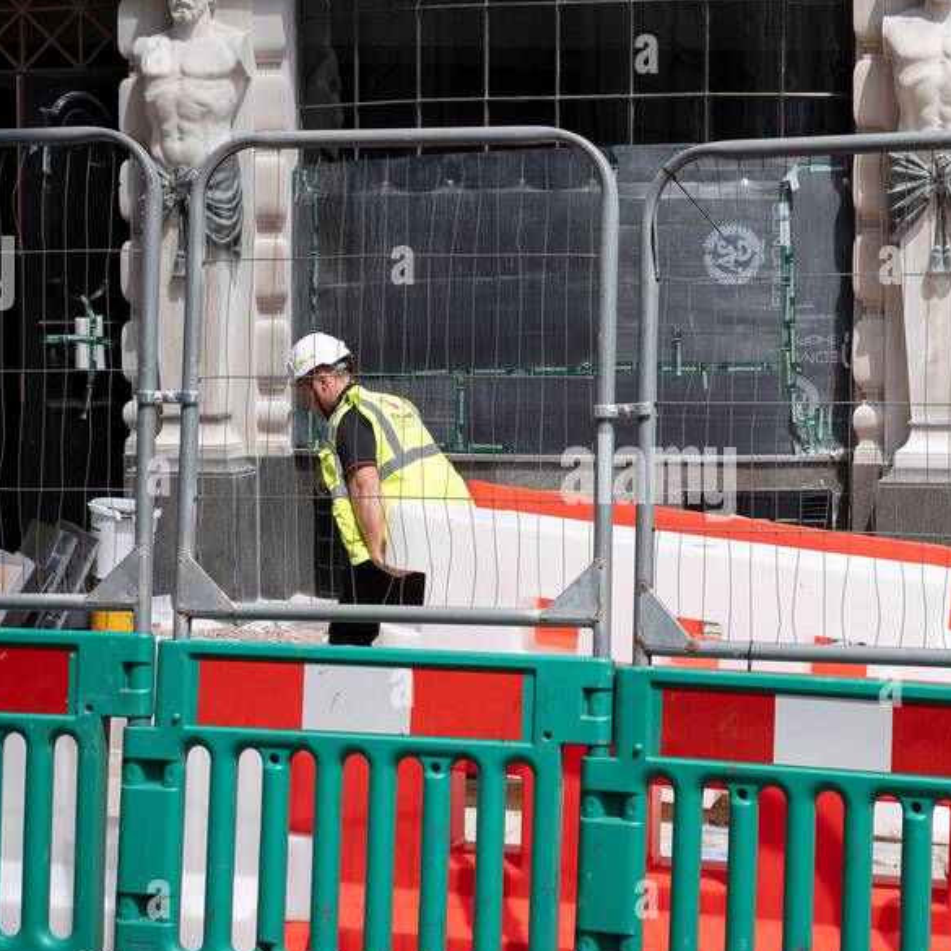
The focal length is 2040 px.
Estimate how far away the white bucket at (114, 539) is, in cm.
879.7
